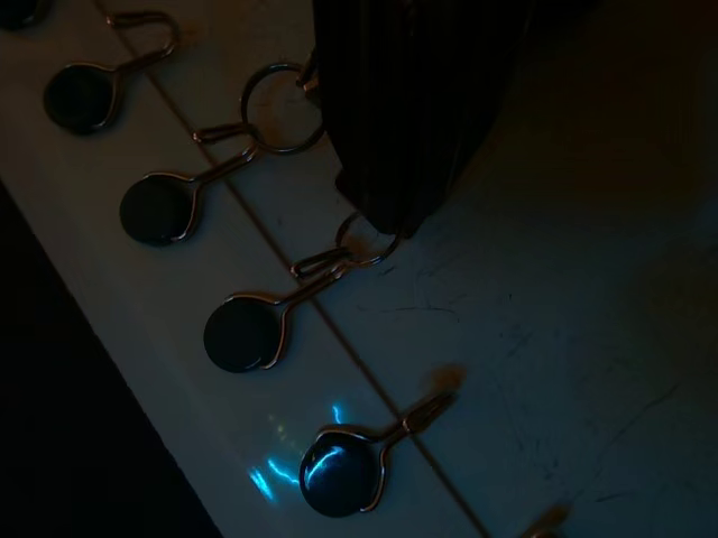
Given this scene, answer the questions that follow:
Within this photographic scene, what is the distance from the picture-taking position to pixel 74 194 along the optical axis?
128mm

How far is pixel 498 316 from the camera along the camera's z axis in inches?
4.45

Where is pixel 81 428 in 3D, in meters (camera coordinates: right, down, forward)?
(-0.076, 0.041, 0.120)

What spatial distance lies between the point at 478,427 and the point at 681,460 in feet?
0.16

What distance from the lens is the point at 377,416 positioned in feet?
0.37

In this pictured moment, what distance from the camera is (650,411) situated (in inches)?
4.21

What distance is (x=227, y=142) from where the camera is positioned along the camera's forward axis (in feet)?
0.41

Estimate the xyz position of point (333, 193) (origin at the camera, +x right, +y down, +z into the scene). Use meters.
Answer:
(-0.007, -0.023, 0.121)

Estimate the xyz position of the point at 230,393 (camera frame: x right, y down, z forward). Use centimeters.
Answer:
(-3.4, 3.1, 11.7)

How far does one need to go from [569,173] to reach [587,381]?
0.175 ft

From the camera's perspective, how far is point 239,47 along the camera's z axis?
12.8 centimetres

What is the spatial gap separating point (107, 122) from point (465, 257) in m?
0.11

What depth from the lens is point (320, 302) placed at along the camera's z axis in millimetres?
118

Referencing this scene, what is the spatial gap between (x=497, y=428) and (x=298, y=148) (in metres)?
0.09

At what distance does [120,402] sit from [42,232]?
0.06 metres

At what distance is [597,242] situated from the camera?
0.368 feet

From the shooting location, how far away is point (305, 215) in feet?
0.40
